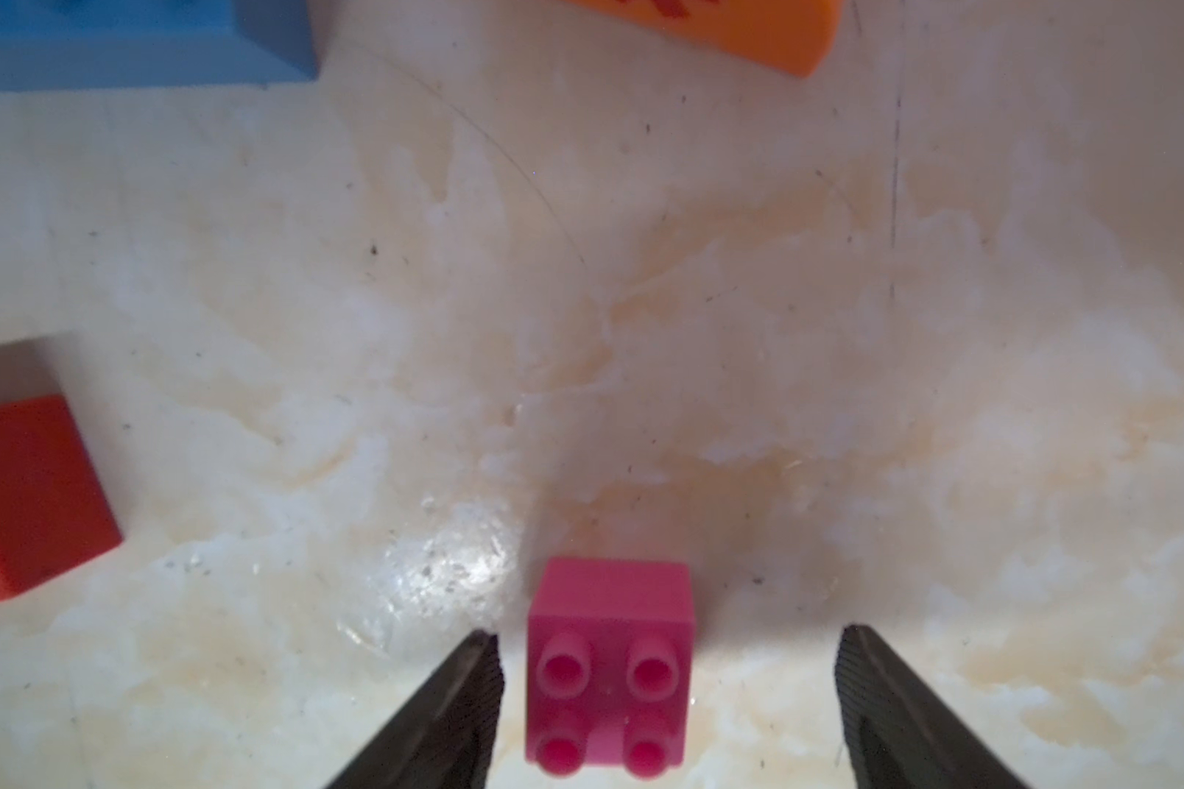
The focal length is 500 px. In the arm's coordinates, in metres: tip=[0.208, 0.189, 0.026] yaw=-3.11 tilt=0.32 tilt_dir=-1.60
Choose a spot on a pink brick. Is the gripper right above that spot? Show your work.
Pink brick: pixel (612, 609)
Spot straight below the gripper: (667, 671)
Gap right in the picture ≈ -0.011 m
Gap up in the picture ≈ 0.010 m
Picture right, in the arm's axes = (cos(yaw), sin(yaw)) = (cos(-3.11), sin(-3.11)) = (-1.000, -0.032)
Picture up, in the arm's axes = (-sin(yaw), cos(yaw)) = (0.032, -1.000)
Move = gap right × picture right + gap up × picture up = -0.011 × (-1.000, -0.032) + 0.010 × (0.032, -1.000) = (0.011, -0.010) m
New position = tip + move = (0.208, 0.189) + (0.011, -0.010) = (0.219, 0.179) m
Length of the move = √(0.011² + (-0.010)²) = 0.015 m
Lined up (within 0.02 m)? 0.015 < 0.02, so yes
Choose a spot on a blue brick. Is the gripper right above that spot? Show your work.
Blue brick: pixel (210, 18)
Spot straight below the gripper: (667, 671)
Gap right in the picture ≈ -0.073 m
Gap up in the picture ≈ 0.106 m
Picture right, in the arm's axes = (cos(yaw), sin(yaw)) = (cos(-3.11), sin(-3.11)) = (-1.000, -0.032)
Picture up, in the arm's axes = (-sin(yaw), cos(yaw)) = (0.032, -1.000)
Move = gap right × picture right + gap up × picture up = -0.073 × (-1.000, -0.032) + 0.106 × (0.032, -1.000) = (0.076, -0.104) m
New position = tip + move = (0.208, 0.189) + (0.076, -0.104) = (0.284, 0.085) m
Length of the move = √(0.076² + (-0.104)²) = 0.129 m
Lined up (within 0.02 m)? 0.129 ≥ 0.02, so no
